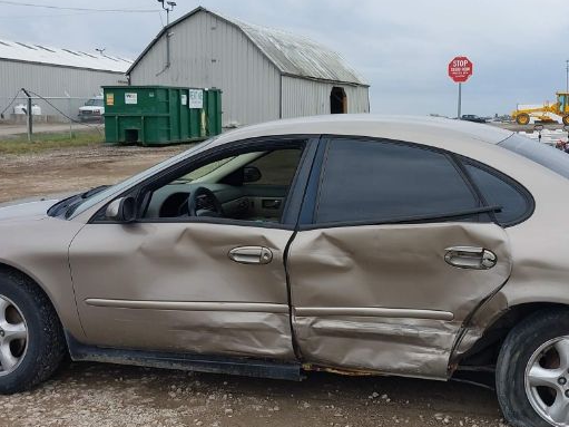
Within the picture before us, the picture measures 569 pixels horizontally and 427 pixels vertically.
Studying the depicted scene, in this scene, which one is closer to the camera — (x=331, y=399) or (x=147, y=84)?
(x=331, y=399)

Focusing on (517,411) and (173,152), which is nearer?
(517,411)

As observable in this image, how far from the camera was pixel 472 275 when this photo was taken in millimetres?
3324

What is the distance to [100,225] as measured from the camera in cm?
399

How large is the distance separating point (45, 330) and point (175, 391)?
2.57 feet

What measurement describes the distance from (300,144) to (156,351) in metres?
1.35

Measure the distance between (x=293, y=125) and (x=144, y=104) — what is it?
23263 mm

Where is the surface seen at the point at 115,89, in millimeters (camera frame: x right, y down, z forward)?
(-6106, -4492, 26768)

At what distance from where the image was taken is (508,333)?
3446mm

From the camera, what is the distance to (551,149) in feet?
13.3

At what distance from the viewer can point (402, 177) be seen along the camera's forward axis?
3580 millimetres

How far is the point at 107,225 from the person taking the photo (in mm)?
3970

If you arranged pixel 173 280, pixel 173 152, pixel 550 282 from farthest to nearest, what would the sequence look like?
pixel 173 152 > pixel 173 280 > pixel 550 282

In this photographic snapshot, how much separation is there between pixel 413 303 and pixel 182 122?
24.9 m

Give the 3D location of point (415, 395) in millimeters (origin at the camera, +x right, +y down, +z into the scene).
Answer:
(729, 1006, 3986)

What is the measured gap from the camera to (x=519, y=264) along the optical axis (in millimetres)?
3251

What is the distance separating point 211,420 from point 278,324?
0.62 metres

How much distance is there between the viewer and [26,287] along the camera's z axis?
409cm

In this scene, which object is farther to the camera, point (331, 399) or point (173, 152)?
point (173, 152)

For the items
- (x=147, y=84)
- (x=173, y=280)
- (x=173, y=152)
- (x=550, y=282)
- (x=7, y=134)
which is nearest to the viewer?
(x=550, y=282)

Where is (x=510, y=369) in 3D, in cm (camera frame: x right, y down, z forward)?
(108, 75, 339)

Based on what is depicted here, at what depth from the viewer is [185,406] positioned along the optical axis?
13.0 ft

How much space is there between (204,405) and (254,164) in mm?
1799
